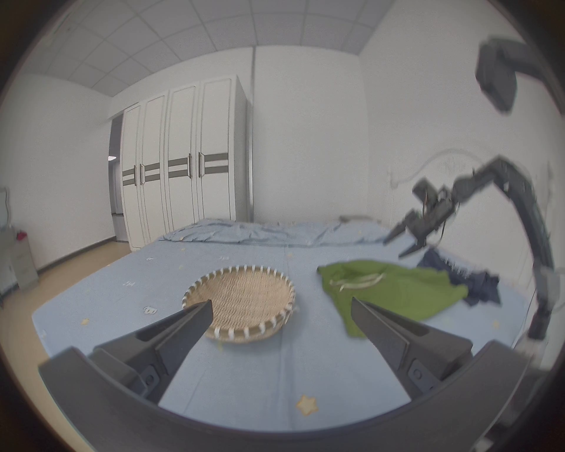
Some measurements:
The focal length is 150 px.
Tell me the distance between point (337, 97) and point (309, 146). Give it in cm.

82.1 cm

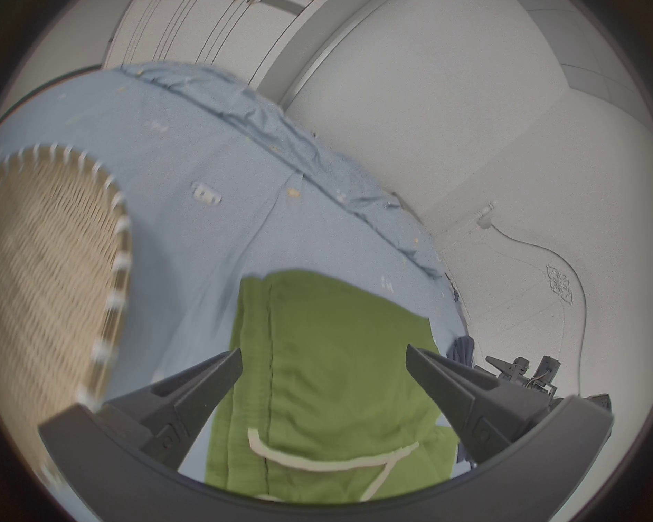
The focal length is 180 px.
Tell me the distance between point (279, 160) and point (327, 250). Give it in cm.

28.7 cm

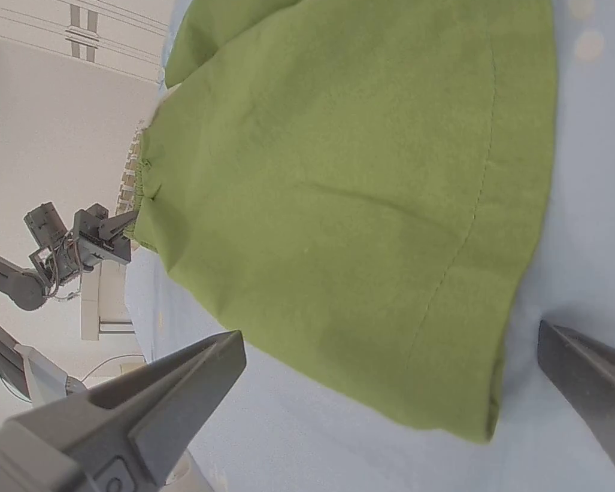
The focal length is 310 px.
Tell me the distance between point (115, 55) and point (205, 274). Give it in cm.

244.3 cm

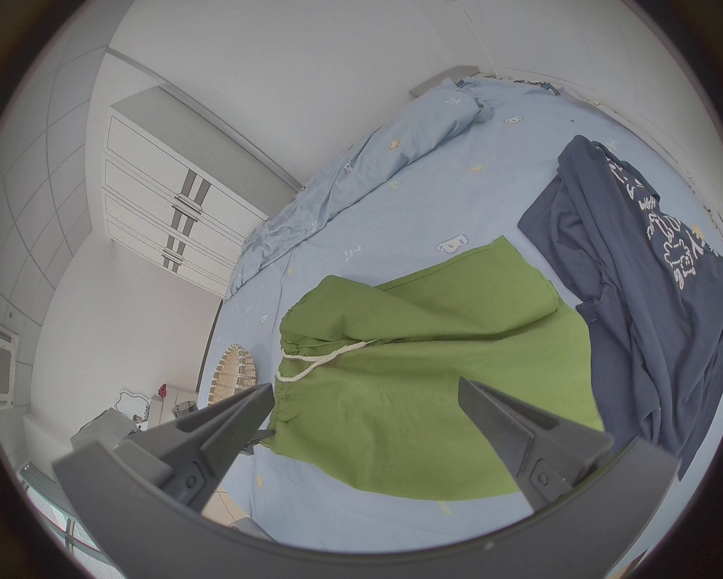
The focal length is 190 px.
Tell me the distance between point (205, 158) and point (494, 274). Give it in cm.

161.7 cm

